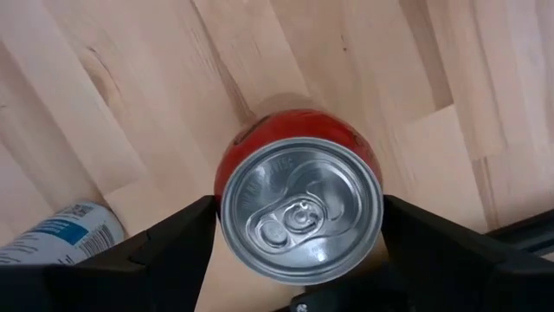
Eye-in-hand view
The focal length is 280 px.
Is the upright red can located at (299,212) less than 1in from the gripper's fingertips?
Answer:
yes
